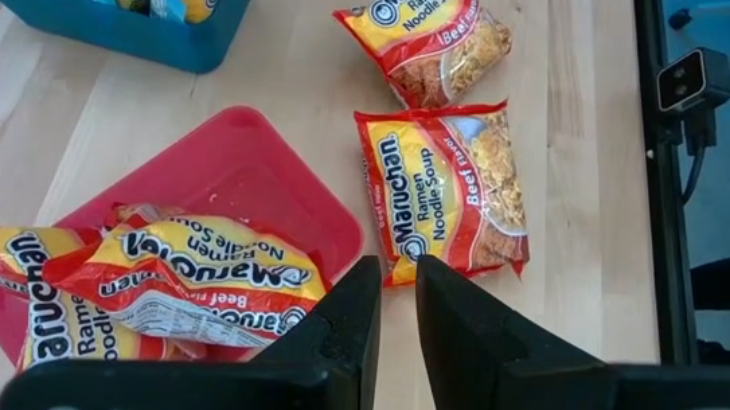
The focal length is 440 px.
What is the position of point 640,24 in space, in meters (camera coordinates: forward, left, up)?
(0.444, -0.282, 0.185)

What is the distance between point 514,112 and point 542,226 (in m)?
0.105

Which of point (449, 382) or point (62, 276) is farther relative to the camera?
point (62, 276)

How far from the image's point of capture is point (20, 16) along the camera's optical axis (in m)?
0.322

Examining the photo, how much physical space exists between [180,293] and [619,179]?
1.187 ft

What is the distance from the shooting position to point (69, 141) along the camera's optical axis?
1.042 feet

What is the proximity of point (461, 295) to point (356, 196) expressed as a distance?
10.21 inches

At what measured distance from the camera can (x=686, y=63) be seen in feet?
1.241

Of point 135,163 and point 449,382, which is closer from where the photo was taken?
point 449,382

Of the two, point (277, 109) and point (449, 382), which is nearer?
point (449, 382)

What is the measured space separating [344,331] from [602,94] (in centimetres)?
42.7

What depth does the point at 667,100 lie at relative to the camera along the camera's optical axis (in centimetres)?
38.7

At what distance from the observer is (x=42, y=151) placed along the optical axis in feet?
1.025

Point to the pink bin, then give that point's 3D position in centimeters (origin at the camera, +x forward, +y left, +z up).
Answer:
(257, 170), at (33.2, 8.3, 2.7)

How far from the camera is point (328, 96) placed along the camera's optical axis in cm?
36.3

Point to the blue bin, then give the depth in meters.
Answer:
(190,42), 0.302 meters

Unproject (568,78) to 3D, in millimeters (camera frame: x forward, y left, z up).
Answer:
(408, -190, 119)

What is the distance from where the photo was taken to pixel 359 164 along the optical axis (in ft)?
1.141

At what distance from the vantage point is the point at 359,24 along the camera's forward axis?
1.060 ft
